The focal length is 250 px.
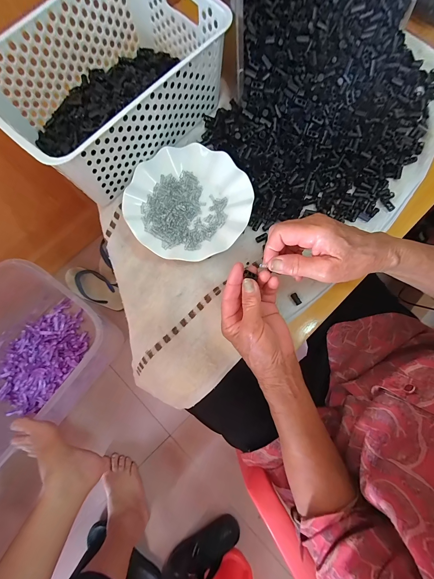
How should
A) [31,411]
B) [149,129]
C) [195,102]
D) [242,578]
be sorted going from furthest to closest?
1. [31,411]
2. [242,578]
3. [195,102]
4. [149,129]

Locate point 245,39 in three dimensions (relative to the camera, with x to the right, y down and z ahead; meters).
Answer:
(0.039, -0.329, 0.358)

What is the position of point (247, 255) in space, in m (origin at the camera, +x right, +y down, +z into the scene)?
(0.047, -0.048, 0.382)

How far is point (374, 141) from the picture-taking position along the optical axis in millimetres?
410

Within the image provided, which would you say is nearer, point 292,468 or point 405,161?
point 292,468

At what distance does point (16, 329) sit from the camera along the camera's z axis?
81.9cm

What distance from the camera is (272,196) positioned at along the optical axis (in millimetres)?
390

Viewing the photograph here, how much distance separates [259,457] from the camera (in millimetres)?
343

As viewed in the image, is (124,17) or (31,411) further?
(31,411)

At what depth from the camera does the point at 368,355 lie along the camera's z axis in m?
0.376

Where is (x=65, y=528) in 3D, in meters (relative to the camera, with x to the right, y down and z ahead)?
(-0.282, 0.449, 0.430)

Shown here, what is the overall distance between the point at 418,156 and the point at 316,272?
0.322 metres

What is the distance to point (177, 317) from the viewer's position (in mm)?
376

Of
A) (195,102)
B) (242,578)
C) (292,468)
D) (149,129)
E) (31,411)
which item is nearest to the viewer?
(292,468)

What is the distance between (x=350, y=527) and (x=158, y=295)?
1.177 ft

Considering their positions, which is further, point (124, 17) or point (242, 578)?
point (242, 578)

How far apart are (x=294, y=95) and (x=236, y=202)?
170 mm

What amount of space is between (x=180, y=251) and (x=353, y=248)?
0.219m

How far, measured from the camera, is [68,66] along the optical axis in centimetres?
40.5

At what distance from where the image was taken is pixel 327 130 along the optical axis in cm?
40.4

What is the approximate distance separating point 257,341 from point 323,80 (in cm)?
39.7

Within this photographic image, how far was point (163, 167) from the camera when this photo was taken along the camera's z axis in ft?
1.331

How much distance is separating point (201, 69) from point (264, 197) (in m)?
0.186
